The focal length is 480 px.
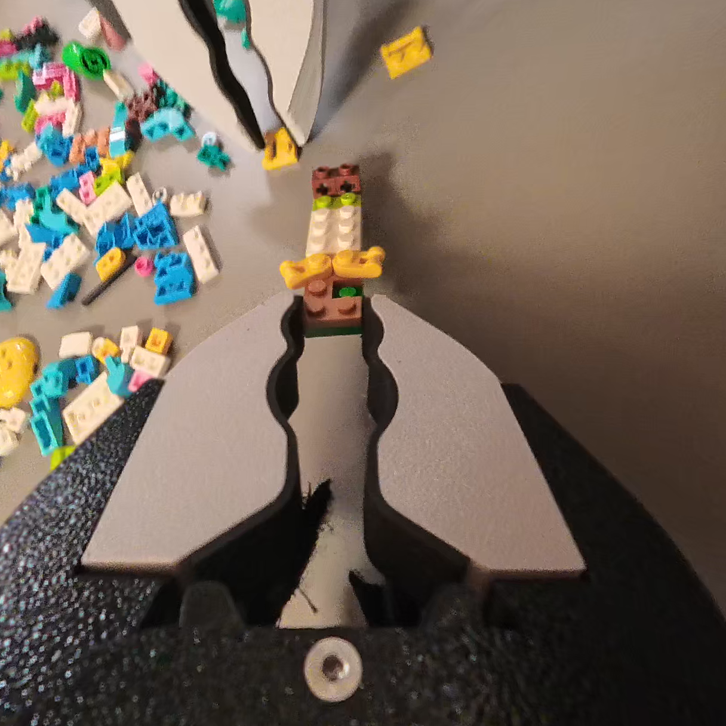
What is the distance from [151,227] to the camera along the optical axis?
0.20 meters

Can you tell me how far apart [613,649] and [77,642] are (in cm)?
6.1

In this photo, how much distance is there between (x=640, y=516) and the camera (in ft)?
0.24

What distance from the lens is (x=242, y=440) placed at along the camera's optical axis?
0.08 m

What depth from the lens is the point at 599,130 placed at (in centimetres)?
15.1

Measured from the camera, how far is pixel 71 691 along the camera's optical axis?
48mm

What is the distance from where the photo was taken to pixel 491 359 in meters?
0.14

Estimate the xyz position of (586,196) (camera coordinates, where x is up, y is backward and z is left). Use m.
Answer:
(0.050, -0.146, -0.066)

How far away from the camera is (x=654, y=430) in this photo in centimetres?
12.5

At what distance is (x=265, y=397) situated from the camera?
0.09 metres

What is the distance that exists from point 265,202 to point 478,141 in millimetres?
82

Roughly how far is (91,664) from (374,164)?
6.53 inches

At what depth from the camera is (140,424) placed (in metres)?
0.08

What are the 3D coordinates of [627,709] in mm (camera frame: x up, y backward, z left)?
(-34, -51, -26)

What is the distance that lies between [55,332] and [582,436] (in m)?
0.21

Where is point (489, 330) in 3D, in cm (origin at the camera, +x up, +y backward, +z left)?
(1.0, -14.5, -3.7)
